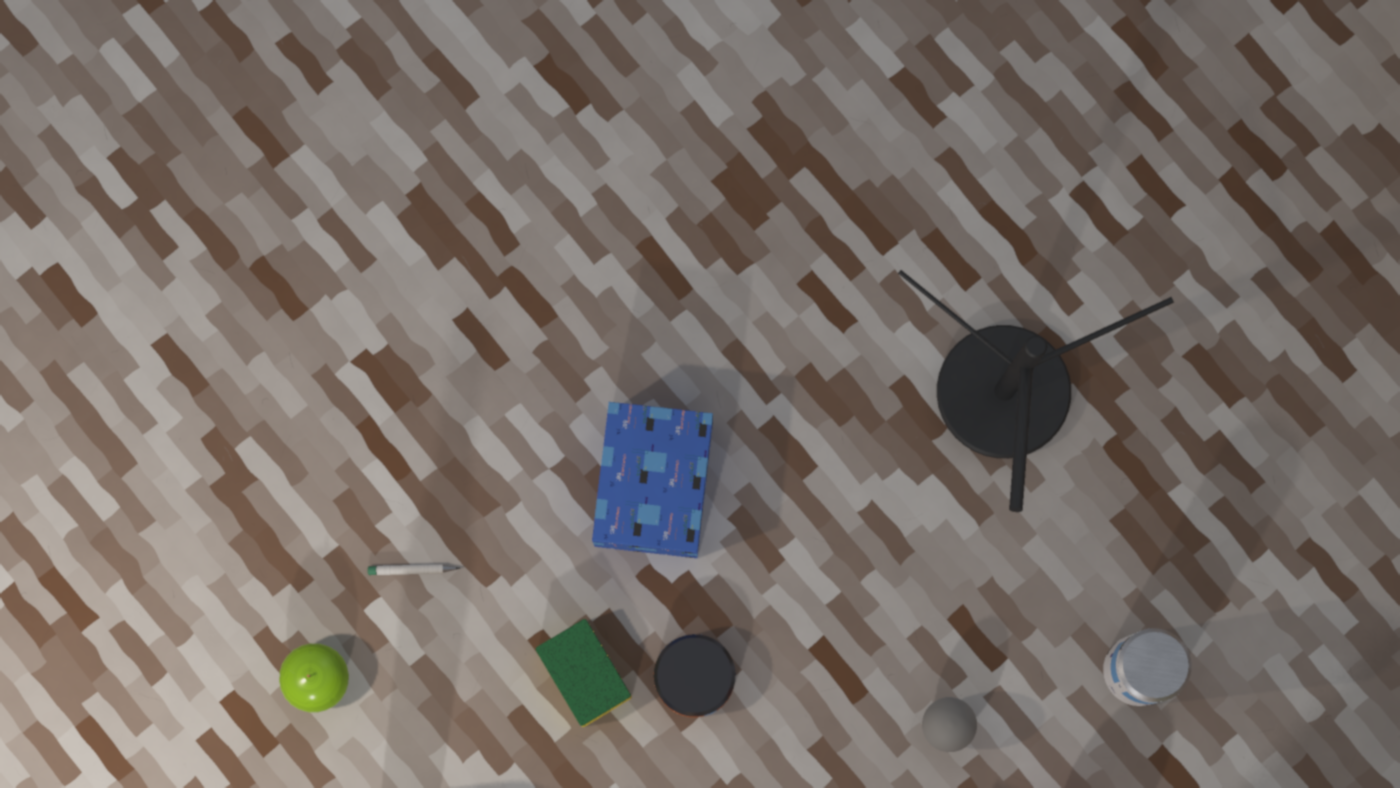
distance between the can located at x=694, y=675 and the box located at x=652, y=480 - 21 centimetres
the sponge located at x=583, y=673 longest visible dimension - 10 centimetres
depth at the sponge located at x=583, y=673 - 276 centimetres
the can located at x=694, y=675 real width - 8 centimetres
